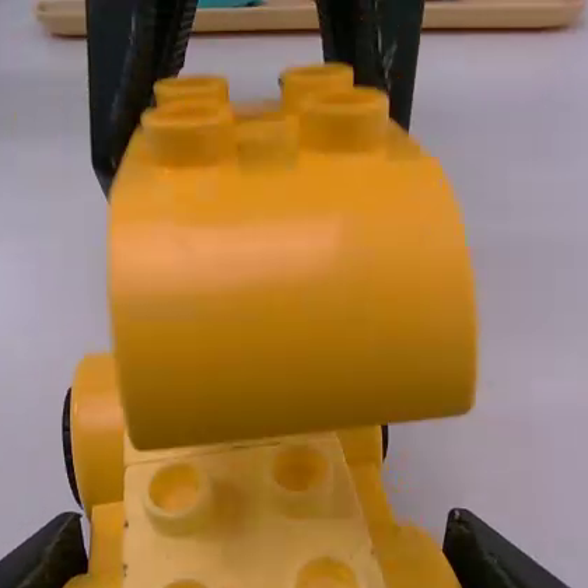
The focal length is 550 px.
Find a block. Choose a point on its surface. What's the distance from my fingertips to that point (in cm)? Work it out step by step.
Where the fingertips would meet: pixel (269, 543), depth ≈ 9.5 cm
Block: pixel (252, 573), depth ≈ 6.6 cm
Forward = object depth - fingertip depth = 6.6 - 9.5 = -2.9 cm
Right of the fingertips ≈ -0.2 cm
Down from the fingertips ≈ -0.7 cm
Total distance = √(forward² + right² + down²) = √((-2.9)² + (-0.2)² + (-0.7)²) = 3.0 cm
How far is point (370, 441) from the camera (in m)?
0.094
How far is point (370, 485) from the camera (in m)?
0.091
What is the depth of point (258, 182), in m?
0.056
